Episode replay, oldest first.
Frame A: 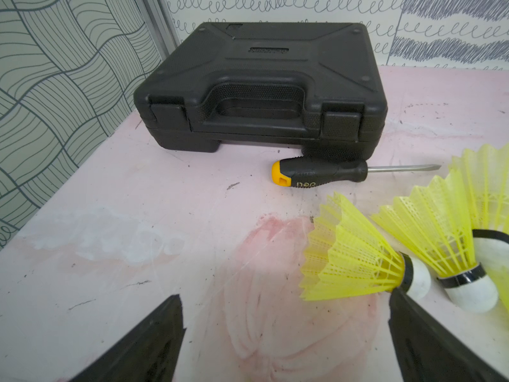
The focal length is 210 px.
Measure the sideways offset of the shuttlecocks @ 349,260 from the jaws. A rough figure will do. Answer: right 0.03 metres
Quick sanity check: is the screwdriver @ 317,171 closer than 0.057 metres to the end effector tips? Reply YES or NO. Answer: NO
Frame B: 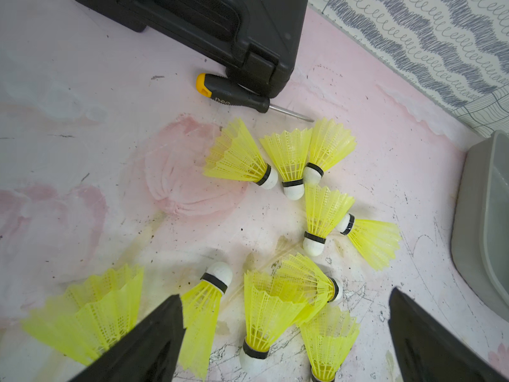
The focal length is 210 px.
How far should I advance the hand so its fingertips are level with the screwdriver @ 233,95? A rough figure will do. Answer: roughly 0.20 metres
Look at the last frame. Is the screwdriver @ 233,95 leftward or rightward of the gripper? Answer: left
